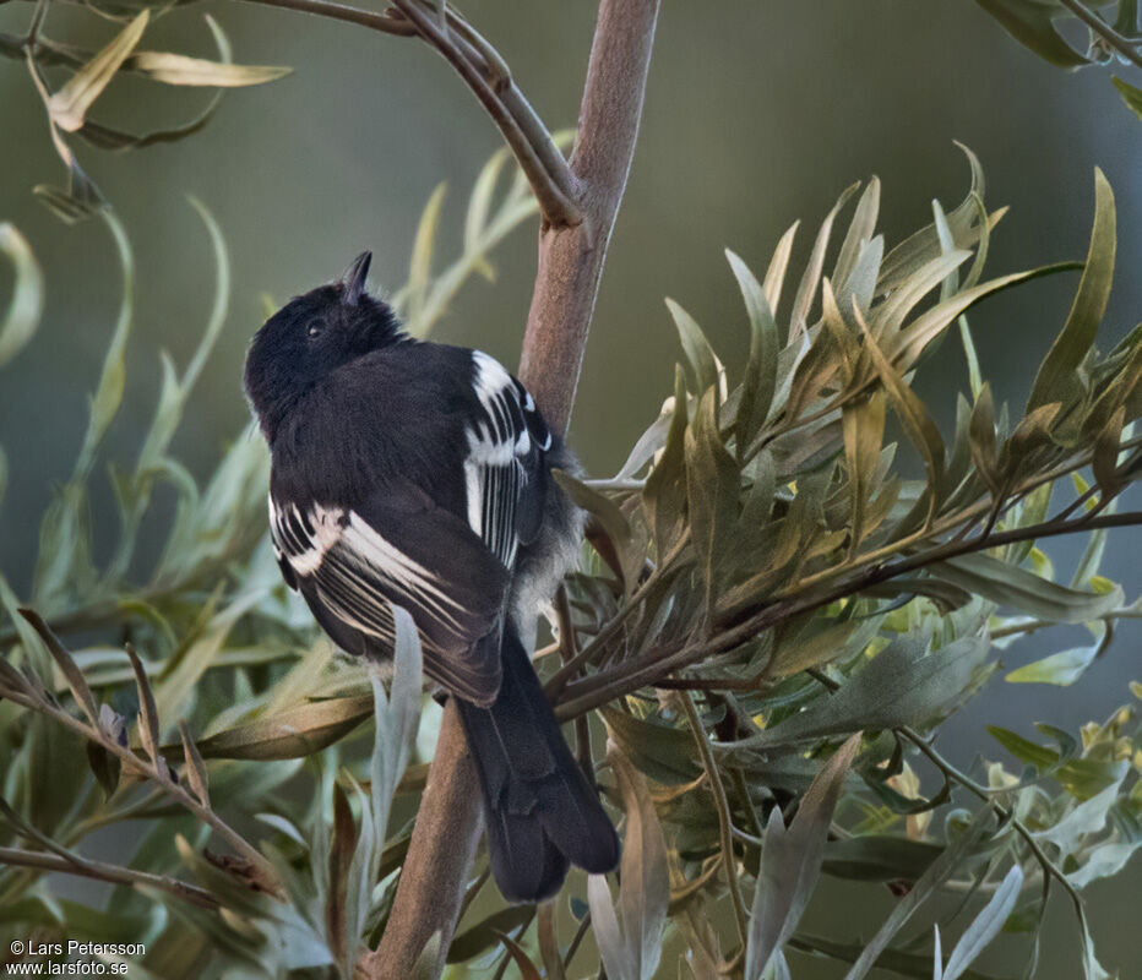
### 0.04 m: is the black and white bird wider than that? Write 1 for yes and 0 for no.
1

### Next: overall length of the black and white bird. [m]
0.138 m

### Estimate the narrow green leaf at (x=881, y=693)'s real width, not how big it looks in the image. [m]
0.013 m

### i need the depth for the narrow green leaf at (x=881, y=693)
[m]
0.364 m

